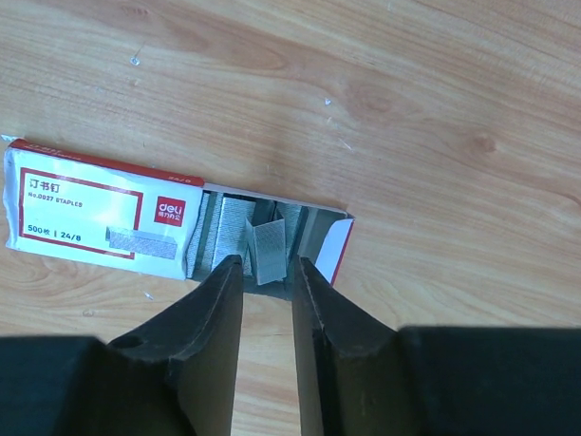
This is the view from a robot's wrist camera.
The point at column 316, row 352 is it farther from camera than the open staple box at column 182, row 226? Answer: No.
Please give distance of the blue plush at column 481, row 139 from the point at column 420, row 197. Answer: The camera can't see the blue plush from here.
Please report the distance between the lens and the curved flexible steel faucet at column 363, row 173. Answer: No curved flexible steel faucet in view, so I can't say.
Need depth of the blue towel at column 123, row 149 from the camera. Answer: There isn't a blue towel in this view.
